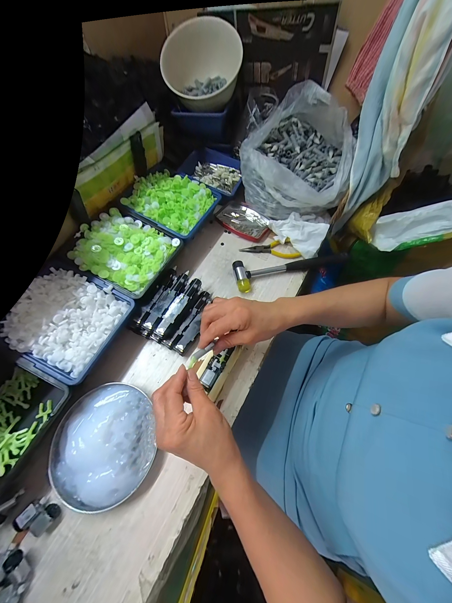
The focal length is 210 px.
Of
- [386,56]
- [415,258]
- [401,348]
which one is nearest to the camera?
[401,348]

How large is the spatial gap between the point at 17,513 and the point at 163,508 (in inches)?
7.34

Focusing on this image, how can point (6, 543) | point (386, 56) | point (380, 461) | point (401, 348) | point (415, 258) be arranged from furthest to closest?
point (415, 258), point (386, 56), point (6, 543), point (401, 348), point (380, 461)

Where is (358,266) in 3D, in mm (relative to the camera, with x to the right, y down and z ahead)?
(322, -84, 503)

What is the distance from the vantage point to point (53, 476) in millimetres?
272

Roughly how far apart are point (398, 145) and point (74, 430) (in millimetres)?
652

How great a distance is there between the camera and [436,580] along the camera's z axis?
0.12 meters

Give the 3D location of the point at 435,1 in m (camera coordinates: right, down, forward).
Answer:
(0.254, -0.363, 0.250)

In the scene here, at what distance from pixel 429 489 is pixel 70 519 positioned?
0.39 metres

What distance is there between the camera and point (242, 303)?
0.26 metres

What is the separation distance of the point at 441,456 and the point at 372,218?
396 mm

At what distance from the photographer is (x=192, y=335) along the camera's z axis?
1.135 ft

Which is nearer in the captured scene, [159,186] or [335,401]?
[335,401]

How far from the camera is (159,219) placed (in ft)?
1.35

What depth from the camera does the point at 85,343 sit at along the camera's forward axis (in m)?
0.31

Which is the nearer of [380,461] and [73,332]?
[380,461]

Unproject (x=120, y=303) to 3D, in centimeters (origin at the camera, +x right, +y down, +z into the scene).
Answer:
(-17.1, 0.3, 33.7)

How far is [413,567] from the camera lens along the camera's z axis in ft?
0.44

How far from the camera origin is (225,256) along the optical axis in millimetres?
440

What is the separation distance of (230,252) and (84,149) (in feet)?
0.98

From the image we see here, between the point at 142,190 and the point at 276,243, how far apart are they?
0.953 ft

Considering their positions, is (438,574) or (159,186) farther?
(159,186)

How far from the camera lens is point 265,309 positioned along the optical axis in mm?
268
